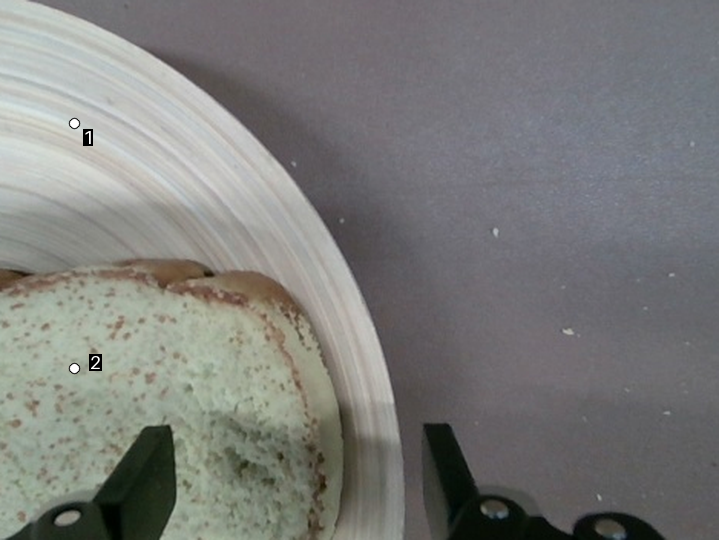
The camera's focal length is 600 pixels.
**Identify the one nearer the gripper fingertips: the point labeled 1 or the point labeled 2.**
the point labeled 2

